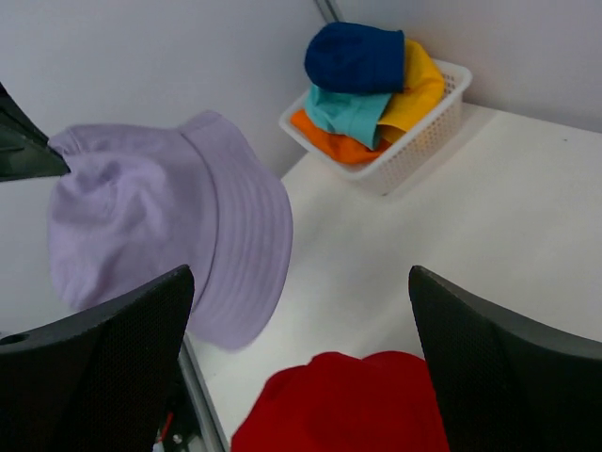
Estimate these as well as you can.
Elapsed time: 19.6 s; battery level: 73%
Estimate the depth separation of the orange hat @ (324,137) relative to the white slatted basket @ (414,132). Roughly 6.9 inches.
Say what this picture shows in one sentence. Soft fabric items that look like knit hats are on and around a white table, with several of them piled in a white basket.
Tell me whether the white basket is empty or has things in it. The basket is filled with colorful fabric items.
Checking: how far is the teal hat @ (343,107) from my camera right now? Roughly 26.8 inches.
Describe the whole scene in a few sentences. A white table stands against a pale wall, with a white plastic basket of blue, teal, yellow and orange fabric items at the back. A lavender fabric item with a folded band hangs at the left, by a dark object at the edge of the view. A red fabric item is at the bottom, between two black gripper fingers.
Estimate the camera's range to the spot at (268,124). Roughly 33.2 inches.
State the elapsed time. The elapsed time is 19.6 s.
